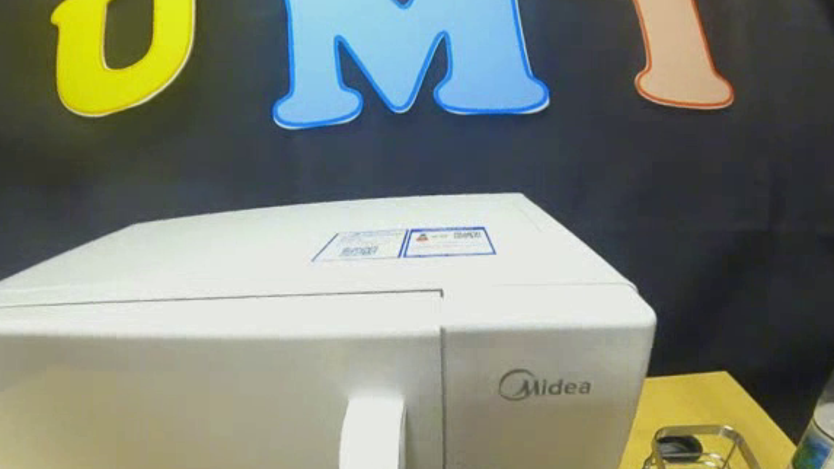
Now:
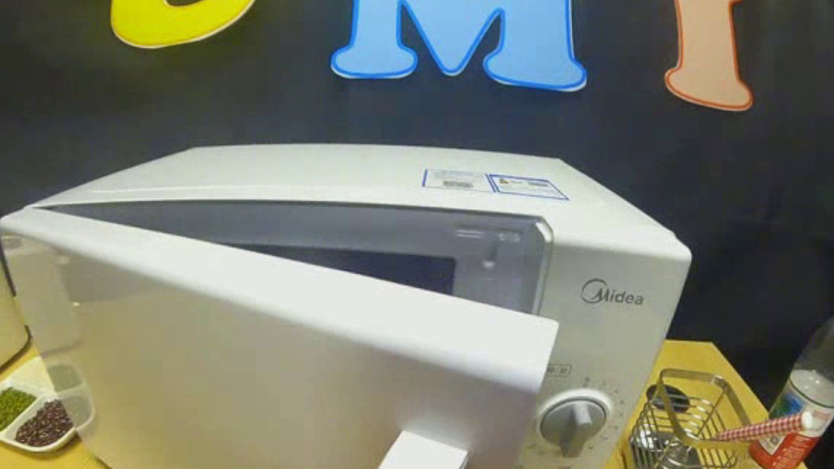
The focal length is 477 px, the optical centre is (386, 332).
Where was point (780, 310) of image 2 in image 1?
[797, 329]
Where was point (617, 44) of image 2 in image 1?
[577, 52]
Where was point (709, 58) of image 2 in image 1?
[679, 54]
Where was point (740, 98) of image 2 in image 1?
[719, 93]
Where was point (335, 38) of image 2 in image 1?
[275, 87]
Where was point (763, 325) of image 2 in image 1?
[781, 344]
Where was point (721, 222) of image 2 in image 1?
[719, 234]
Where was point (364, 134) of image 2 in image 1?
[319, 187]
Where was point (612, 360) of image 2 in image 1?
[557, 463]
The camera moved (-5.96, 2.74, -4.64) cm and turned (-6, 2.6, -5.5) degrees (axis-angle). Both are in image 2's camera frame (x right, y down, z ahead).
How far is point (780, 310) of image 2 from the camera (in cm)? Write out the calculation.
Same point in image 1: (797, 329)
Lens distortion: too large to triangulate
Estimated depth ≈ 56.8 cm
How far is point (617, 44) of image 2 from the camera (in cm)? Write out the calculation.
Same point in image 1: (577, 52)
Lens distortion: too large to triangulate
Estimated depth ≈ 48.7 cm
